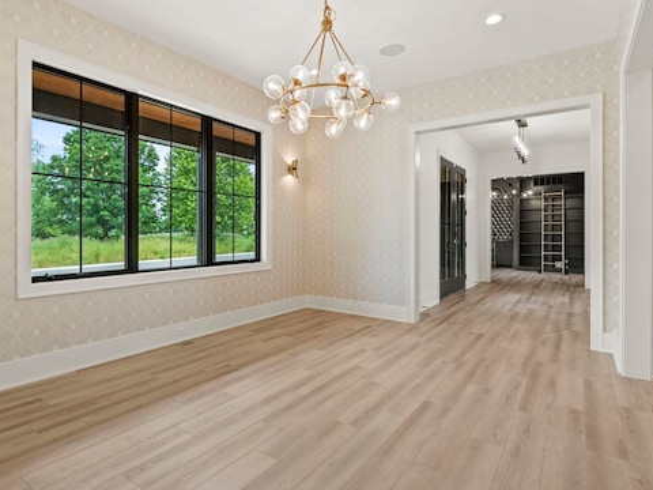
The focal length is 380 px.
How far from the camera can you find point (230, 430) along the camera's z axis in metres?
2.19

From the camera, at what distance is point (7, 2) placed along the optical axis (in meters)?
2.72

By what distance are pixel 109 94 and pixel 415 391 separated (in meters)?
3.69

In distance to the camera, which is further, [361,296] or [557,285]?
[557,285]

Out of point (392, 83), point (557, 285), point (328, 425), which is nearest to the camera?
point (328, 425)

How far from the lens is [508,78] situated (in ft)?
14.4

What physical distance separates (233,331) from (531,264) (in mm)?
10789

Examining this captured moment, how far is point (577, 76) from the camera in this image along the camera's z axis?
13.2 feet

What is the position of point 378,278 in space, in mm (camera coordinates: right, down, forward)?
(701, 456, 5316)

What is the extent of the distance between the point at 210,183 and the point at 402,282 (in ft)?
8.99

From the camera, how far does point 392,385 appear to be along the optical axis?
9.56ft

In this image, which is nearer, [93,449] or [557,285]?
[93,449]

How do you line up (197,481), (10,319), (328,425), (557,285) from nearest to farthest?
(197,481)
(328,425)
(10,319)
(557,285)

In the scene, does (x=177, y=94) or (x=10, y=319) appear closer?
(x=10, y=319)

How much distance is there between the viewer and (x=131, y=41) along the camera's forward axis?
3.54 meters

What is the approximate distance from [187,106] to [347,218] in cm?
259

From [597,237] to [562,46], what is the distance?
1.93 m

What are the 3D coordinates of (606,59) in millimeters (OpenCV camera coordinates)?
(2679, -1790, 3884)

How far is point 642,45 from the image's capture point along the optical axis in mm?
2767

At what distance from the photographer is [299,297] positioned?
578 centimetres

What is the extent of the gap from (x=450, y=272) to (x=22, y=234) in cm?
652

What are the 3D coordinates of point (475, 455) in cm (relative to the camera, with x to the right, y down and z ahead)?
(76, 108, 202)

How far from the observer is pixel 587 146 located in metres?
8.61
